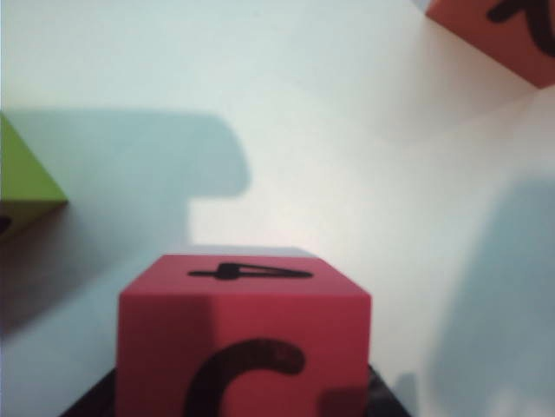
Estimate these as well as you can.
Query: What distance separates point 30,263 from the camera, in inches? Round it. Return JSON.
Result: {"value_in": 5}
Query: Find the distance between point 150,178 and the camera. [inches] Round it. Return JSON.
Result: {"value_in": 5}
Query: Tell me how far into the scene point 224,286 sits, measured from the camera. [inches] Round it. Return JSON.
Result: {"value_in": 3}
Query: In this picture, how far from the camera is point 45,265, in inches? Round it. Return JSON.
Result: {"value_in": 5}
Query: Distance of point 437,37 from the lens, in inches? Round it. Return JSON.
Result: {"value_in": 5}
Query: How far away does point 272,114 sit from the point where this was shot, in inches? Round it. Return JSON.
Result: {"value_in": 5}
